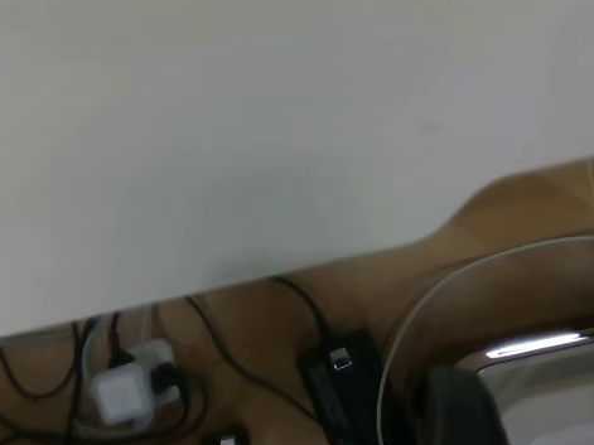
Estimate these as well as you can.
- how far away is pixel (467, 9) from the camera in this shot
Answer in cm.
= 42.9
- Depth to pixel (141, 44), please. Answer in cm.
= 43.8
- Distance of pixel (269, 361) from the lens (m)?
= 1.077
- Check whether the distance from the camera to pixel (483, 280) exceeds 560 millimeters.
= Yes.
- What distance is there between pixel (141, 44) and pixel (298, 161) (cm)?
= 11.0
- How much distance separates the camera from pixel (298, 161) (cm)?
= 43.1
